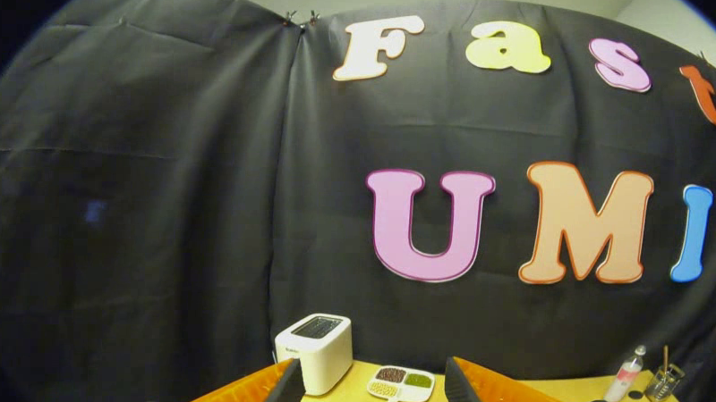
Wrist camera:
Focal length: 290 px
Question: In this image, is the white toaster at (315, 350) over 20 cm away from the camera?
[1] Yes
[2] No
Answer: [1] Yes

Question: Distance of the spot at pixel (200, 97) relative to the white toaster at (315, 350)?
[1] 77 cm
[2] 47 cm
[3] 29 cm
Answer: [1] 77 cm

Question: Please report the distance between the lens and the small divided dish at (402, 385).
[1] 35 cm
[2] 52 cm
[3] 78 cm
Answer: [2] 52 cm

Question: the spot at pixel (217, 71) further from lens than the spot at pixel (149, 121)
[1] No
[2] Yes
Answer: [2] Yes

